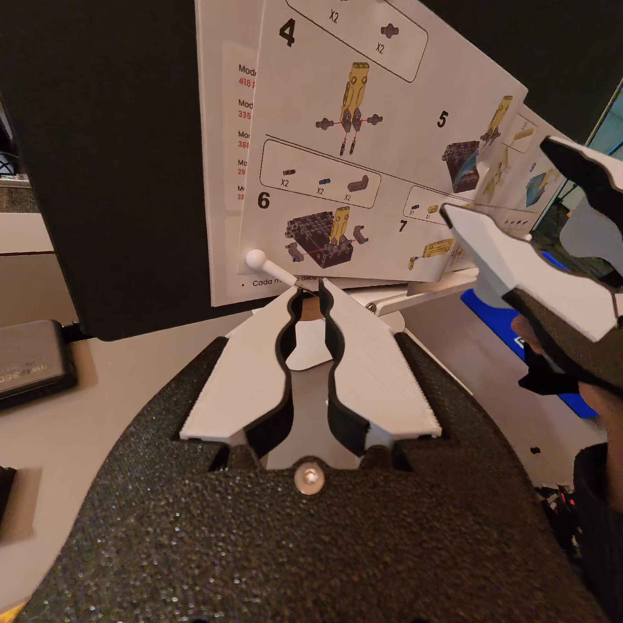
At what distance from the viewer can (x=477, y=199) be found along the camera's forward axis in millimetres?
205

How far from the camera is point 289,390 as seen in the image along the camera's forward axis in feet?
0.245

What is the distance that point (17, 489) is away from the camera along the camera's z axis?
0.170m

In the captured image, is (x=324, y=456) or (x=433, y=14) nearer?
(x=433, y=14)

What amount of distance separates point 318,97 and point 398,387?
116mm

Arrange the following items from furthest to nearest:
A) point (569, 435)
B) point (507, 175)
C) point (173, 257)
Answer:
point (569, 435), point (507, 175), point (173, 257)

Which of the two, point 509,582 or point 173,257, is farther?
point 173,257

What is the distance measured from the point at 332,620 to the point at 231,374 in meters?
0.056

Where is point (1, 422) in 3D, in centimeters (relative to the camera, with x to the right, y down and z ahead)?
(-22.0, 7.9, 18.6)

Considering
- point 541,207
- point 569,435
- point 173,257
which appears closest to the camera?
point 173,257

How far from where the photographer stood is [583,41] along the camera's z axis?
183 millimetres

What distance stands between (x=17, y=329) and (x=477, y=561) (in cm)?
30.5

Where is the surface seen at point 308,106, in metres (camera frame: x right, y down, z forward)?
(-0.001, -0.084, 0.107)

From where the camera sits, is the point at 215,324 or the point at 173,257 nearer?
the point at 173,257

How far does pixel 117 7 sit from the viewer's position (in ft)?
0.232

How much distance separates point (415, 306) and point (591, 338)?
0.326m

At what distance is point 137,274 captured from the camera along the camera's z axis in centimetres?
10.4

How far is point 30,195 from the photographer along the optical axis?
1.146 m

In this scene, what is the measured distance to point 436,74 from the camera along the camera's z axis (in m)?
0.129

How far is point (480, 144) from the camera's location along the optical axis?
0.173 metres

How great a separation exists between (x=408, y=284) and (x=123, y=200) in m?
0.187

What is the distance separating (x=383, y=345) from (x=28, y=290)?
0.327m

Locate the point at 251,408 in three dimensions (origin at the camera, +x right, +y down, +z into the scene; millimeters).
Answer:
(-16, 26, 70)
